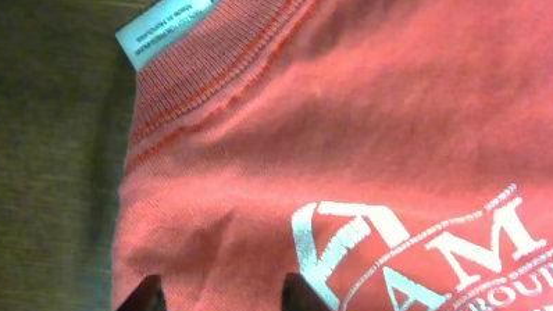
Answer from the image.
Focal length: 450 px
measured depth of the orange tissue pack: not in frame
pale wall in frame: N
depth at the shirt located at (449, 68): 13.0 centimeters
the surface at (53, 171) distance from viewpoint: 13.1 centimeters
pixel of the white neck label: (171, 20)
the surface at (457, 64) camera depth: 13.0 centimeters
